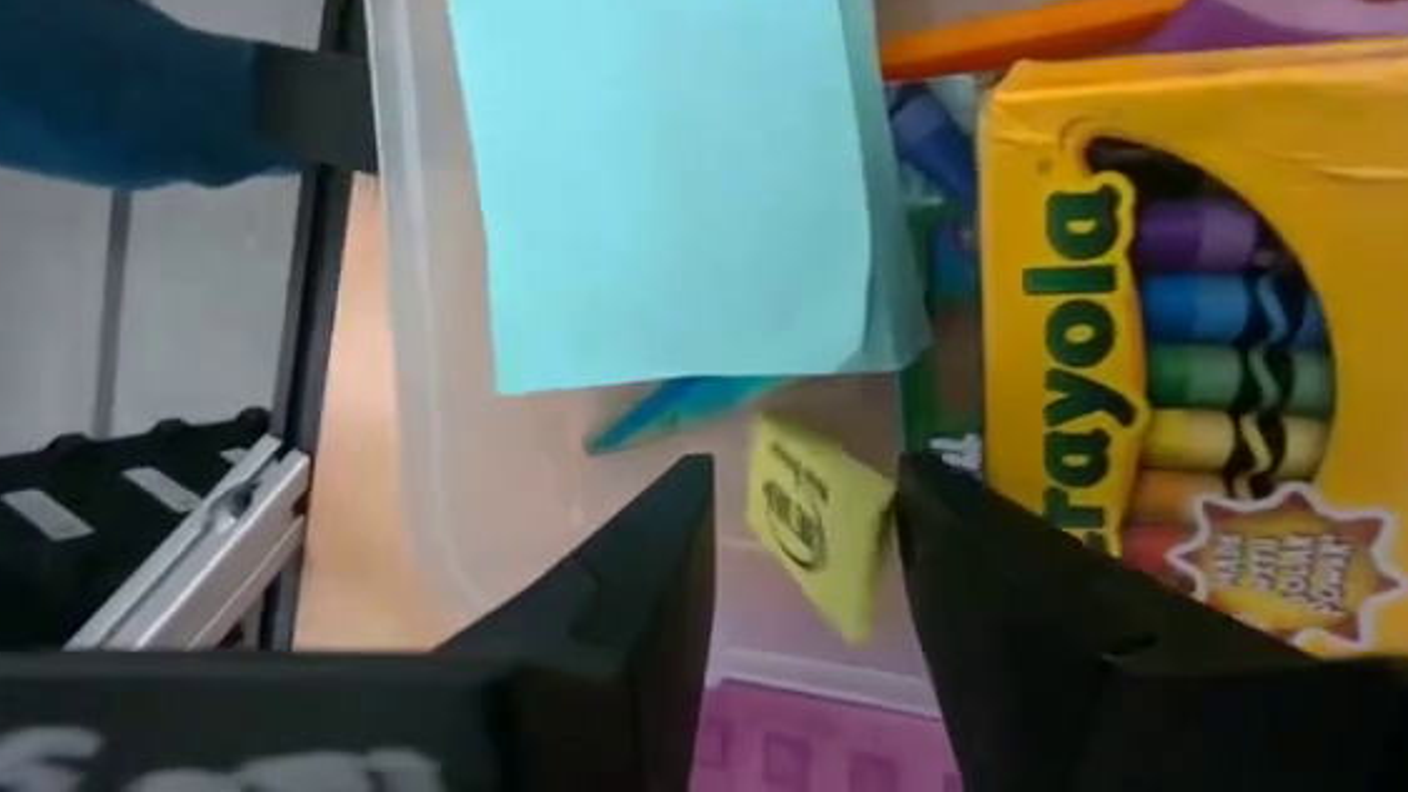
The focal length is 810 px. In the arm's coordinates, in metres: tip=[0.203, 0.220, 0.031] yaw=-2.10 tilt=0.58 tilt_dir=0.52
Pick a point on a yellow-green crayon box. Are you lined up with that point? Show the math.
Yellow-green crayon box: pixel (1253, 236)
Going straight down, the gripper lands at: (821, 476)
Offset right in the picture ≈ 0.049 m
Offset up in the picture ≈ 0.032 m
Picture right, in the arm's axes = (cos(yaw), sin(yaw)) = (cos(-2.10), sin(-2.10)) = (-0.505, -0.863)
Picture up, in the arm's axes = (-sin(yaw), cos(yaw)) = (0.863, -0.505)
Move = offset right · picture right + offset up · picture up = 0.049 · (-0.505, -0.863) + 0.032 · (0.863, -0.505) = (0.003, -0.058) m
New position = tip + move = (0.203, 0.220) + (0.003, -0.058) = (0.206, 0.162) m
Length of the move = √(0.003² + (-0.058)²) = 0.058 m
Lined up (within 0.02 m)? 0.058 ≥ 0.02, so no
